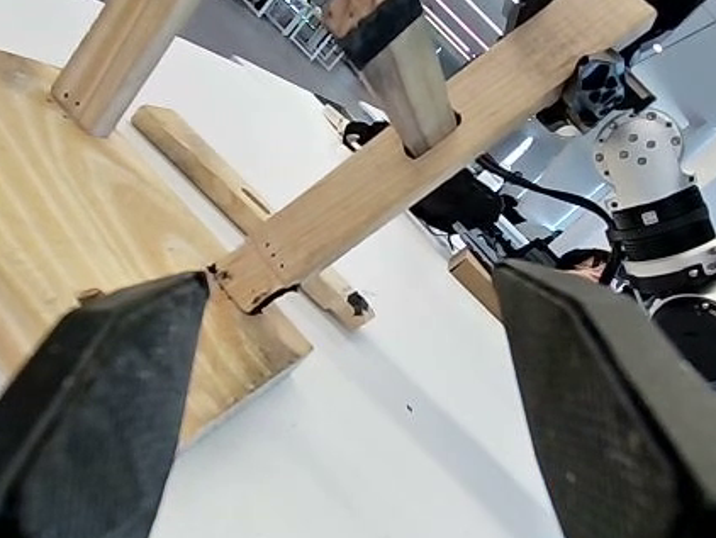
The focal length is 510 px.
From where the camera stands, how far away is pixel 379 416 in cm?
31.3

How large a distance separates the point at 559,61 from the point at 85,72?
23.2 cm

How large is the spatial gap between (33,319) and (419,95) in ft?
0.551

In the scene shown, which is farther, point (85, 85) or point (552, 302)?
point (85, 85)

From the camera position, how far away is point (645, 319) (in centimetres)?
7.2

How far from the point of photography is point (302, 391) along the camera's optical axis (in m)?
0.274

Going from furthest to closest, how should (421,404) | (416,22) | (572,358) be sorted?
(421,404) → (416,22) → (572,358)

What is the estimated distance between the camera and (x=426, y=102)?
223 mm

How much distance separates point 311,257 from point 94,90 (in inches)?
5.50

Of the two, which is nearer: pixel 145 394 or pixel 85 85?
pixel 145 394

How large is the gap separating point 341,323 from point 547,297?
1.001ft

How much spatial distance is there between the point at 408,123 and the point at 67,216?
0.150 meters

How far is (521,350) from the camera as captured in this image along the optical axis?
0.291 feet

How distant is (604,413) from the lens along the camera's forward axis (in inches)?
2.52

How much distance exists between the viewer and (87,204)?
0.218 meters

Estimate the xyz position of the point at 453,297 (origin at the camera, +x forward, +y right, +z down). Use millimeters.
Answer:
(706, 129, 39)

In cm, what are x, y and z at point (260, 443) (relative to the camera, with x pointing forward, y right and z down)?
(21.9, -4.2, 7.5)

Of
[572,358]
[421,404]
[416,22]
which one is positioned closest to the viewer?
[572,358]

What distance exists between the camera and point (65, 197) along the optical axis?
0.689ft

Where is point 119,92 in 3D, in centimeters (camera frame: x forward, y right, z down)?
(25.3, -12.2, -9.0)

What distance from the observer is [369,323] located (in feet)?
1.344

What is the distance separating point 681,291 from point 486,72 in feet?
0.788

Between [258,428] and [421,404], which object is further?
[421,404]
